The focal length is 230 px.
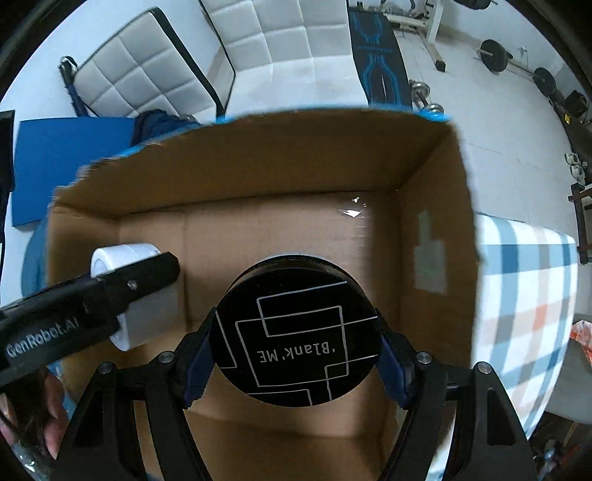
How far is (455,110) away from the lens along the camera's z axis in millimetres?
824

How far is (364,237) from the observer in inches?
7.27

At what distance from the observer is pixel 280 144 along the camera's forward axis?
12.2 centimetres

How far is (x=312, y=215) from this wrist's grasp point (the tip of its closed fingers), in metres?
0.095

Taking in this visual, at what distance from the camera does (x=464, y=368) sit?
0.065m

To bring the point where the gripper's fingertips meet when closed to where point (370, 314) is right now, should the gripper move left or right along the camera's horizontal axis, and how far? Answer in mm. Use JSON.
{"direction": "right", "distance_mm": 31}

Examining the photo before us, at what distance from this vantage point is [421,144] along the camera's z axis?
106 mm

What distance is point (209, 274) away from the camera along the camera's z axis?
8.20 inches

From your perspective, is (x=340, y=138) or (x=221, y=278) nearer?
(x=340, y=138)

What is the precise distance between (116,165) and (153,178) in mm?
35

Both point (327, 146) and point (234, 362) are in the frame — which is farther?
point (327, 146)

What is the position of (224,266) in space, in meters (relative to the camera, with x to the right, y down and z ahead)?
(-0.065, 0.014, 0.206)

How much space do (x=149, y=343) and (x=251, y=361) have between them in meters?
0.207

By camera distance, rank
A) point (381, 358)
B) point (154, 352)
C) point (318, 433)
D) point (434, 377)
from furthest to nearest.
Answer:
point (154, 352) > point (318, 433) > point (381, 358) > point (434, 377)

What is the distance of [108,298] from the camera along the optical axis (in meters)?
0.074

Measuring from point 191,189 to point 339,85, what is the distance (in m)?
0.592

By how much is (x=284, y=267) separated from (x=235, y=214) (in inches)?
5.30

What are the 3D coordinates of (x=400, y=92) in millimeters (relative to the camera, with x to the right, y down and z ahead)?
(481, -714, 762)

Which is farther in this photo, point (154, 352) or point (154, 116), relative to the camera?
point (154, 116)

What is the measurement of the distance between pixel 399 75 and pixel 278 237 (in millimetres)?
1101

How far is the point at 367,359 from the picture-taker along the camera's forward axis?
0.092m

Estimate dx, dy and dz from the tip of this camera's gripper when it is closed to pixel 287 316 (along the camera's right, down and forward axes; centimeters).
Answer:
(-0.4, -1.0, -3.8)

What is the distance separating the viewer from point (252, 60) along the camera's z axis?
1.773 feet

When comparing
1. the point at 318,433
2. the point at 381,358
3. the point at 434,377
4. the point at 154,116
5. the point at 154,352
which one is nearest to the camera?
the point at 434,377

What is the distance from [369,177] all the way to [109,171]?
20.4 centimetres

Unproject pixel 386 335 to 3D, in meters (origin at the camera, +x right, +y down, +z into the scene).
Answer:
(0.041, 0.038, 0.091)

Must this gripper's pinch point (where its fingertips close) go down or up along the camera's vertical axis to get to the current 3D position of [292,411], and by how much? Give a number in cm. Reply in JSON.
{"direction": "down", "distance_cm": 12.3}
